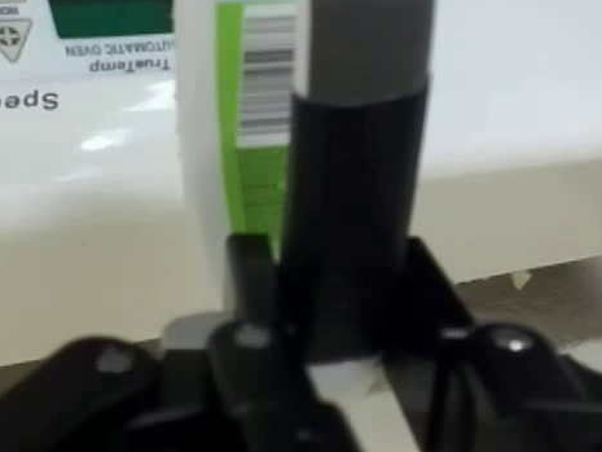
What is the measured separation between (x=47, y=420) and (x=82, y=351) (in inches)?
0.59

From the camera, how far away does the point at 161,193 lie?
10.80 inches

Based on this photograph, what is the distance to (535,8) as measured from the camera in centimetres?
37.3

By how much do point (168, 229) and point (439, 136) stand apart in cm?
10.1

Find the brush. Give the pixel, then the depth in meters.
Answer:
(253, 25), 0.158 meters

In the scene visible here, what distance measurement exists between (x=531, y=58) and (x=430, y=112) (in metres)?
0.054

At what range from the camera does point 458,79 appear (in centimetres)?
34.1

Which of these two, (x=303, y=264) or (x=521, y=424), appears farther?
(x=303, y=264)

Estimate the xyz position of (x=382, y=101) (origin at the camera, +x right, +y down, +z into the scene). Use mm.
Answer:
(11, -17, 134)

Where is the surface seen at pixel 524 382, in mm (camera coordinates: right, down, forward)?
(27, 19, 123)

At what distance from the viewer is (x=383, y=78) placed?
0.435ft

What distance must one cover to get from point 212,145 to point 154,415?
2.42 inches

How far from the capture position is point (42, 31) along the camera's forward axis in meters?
0.278

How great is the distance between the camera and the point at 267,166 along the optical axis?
6.63 inches

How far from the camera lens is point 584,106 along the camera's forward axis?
1.182 ft

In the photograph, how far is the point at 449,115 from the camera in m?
0.331

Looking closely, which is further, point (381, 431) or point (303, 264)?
point (381, 431)

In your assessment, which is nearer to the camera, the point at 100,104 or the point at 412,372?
the point at 412,372
